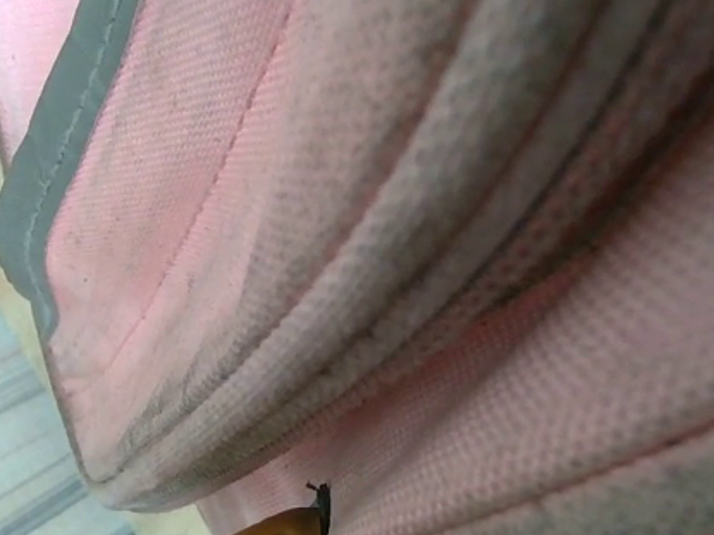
Camera-to-surface at column 93, row 506 range, in centimeters?
approx. 67.4 cm

Let me know the depth of the surface at column 40, row 410. Use centimeters.
approx. 67.5 cm

Less than 200 cm between the lens and the surface at column 62, row 472?
yep

So how far away from us is the surface at column 293, row 523 in this picture, in centimeters?
approx. 8.3 cm

Using depth, how far is the surface at column 62, row 472 from the surface at column 93, row 506, in centimeters?
approx. 4.7 cm

Compute the depth of the surface at column 30, row 528 in camera coordinates. Use centimeters.
approx. 63.6 cm

Tell me the distance between the camera and the surface at column 61, row 444. Use centimeters.
approx. 67.6 cm

